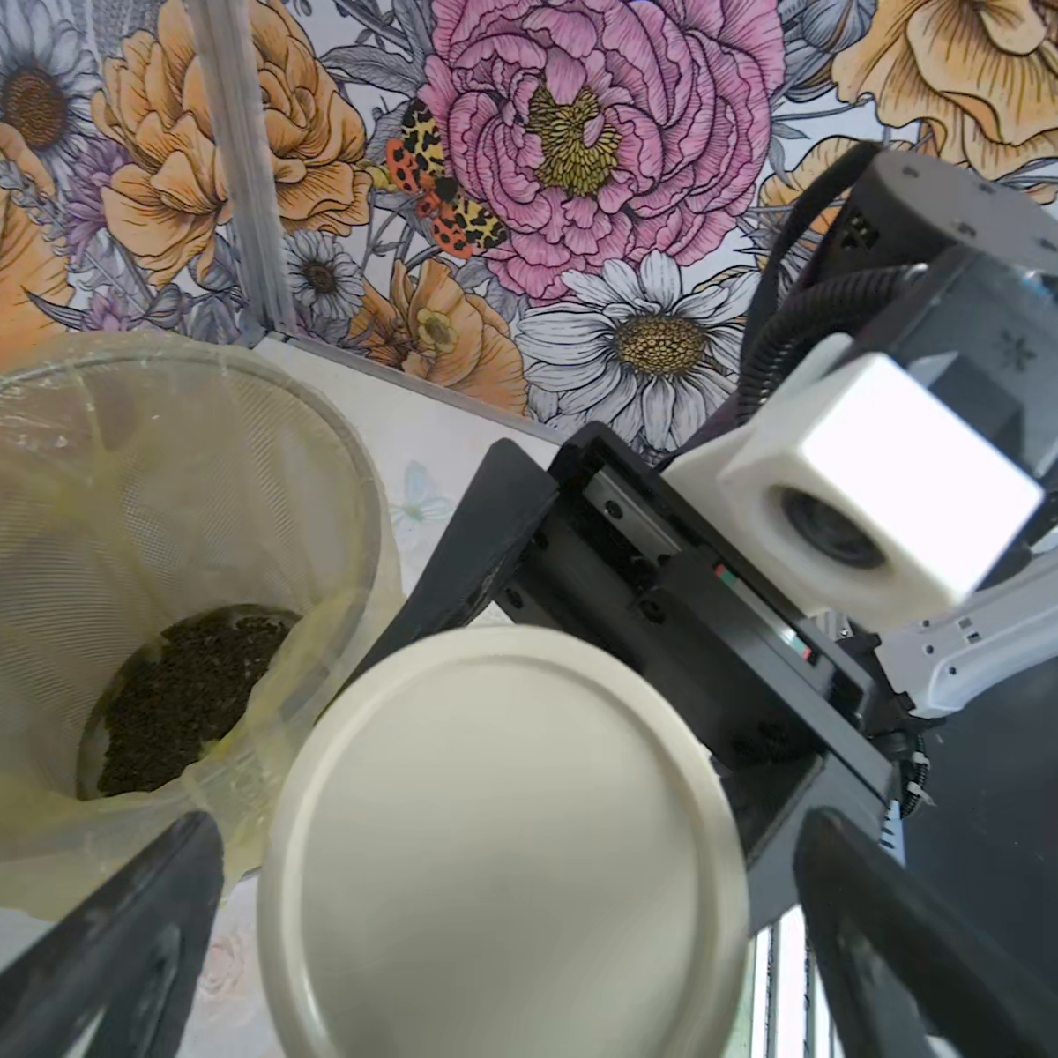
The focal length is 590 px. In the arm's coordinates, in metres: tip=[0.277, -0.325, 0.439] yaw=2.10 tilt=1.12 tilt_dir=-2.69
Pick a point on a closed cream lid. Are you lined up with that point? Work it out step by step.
Closed cream lid: at (503, 843)
Spot straight below the gripper: (517, 847)
Error right in the picture ~ -0.002 m
Error up in the picture ~ 0.000 m
Picture right, in the arm's axes = (cos(yaw), sin(yaw)) = (cos(2.10), sin(2.10)) = (-0.505, 0.863)
Picture up, in the arm's axes = (-sin(yaw), cos(yaw)) = (-0.863, -0.505)
Move = error right * picture right + error up * picture up = -0.002 * (-0.505, 0.863) + 0.000 * (-0.863, -0.505) = (0.001, -0.002) m
Goal = tip + move = (0.277, -0.325) + (0.001, -0.002) = (0.278, -0.327) m
Distance to move = sqrt(0.001**2 + (-0.002)**2) = 0.002 m
Lined up (within 0.02 m)? 0.002 < 0.02, so yes
